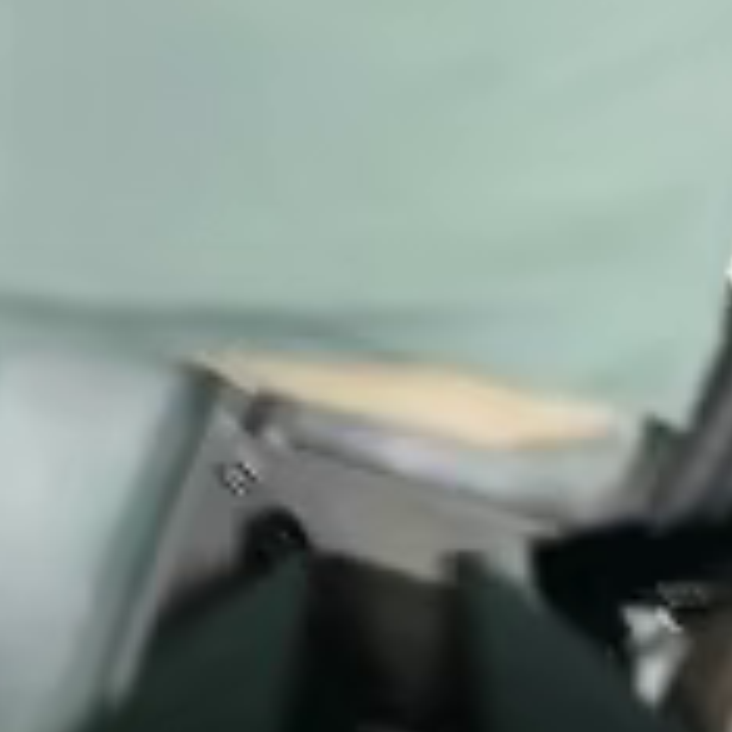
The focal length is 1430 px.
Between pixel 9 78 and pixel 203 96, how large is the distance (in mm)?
46

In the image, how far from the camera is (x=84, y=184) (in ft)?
1.142

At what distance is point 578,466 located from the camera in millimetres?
449

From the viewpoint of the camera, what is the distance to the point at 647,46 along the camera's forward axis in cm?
35.2

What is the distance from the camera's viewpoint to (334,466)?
43.8 cm

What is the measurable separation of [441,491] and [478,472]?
13mm

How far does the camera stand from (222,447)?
0.431 m

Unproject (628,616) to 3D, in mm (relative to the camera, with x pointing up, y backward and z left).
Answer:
(-82, -475, -86)

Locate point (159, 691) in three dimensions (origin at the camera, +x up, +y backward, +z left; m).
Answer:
(-0.033, -0.148, 0.021)

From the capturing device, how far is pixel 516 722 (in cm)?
15.3

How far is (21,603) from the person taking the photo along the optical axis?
1.455ft

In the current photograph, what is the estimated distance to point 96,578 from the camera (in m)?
0.443

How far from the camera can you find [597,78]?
0.353 m

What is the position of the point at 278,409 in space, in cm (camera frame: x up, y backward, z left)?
(-1.3, -43.0, 2.6)

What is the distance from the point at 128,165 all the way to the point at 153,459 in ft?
0.371

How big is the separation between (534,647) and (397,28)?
0.698ft

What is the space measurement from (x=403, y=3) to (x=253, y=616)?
20.6 centimetres

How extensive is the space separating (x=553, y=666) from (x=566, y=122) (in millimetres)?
221
